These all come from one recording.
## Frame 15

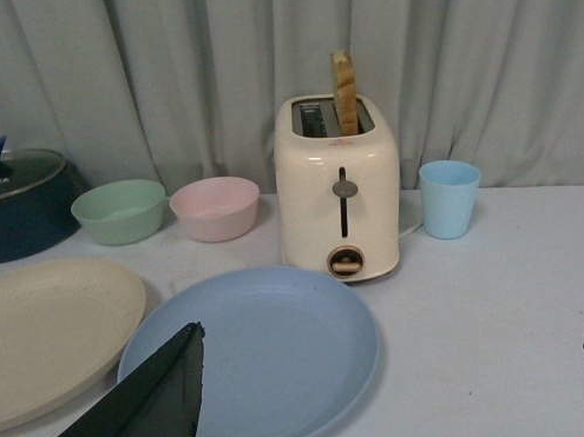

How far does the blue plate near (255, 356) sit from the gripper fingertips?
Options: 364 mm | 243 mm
364 mm
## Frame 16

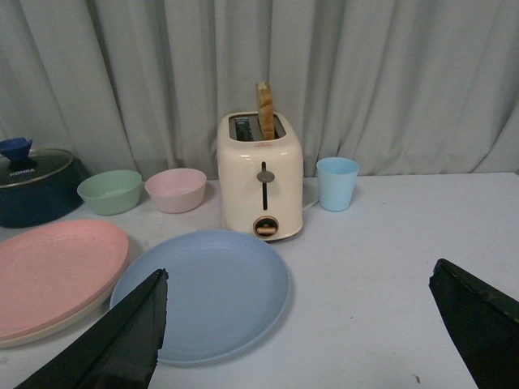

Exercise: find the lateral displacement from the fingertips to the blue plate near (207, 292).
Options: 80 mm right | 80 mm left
80 mm left
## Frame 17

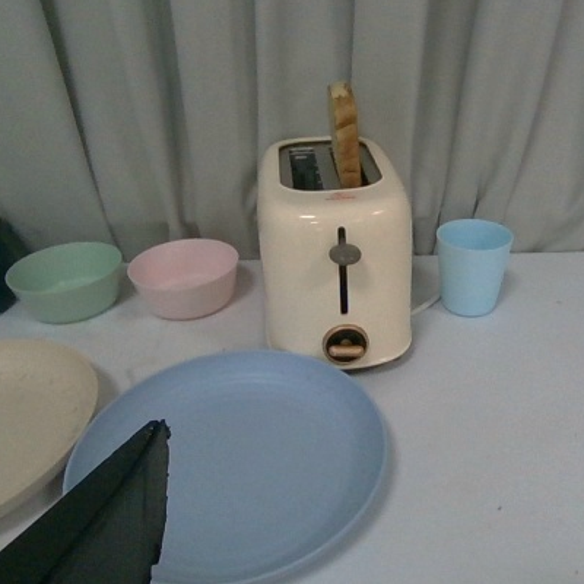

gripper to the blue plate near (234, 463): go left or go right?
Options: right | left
left
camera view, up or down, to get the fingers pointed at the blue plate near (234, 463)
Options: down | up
down
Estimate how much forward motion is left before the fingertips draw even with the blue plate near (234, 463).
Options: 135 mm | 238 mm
238 mm
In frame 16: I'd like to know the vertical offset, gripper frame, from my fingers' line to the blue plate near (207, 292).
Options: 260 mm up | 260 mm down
260 mm down
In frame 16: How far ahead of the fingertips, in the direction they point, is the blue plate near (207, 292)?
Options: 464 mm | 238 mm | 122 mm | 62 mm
238 mm
